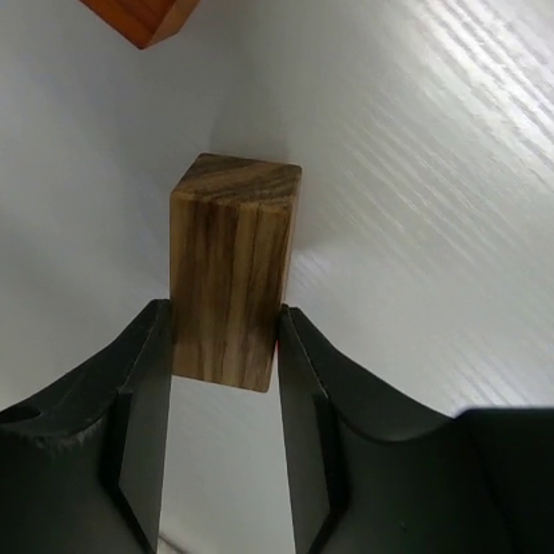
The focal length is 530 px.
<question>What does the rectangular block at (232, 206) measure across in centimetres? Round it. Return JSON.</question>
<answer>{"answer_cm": 3}</answer>
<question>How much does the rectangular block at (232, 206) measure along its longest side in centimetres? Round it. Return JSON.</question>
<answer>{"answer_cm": 6}</answer>
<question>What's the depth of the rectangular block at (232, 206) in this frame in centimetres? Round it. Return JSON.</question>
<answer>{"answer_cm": 12}</answer>
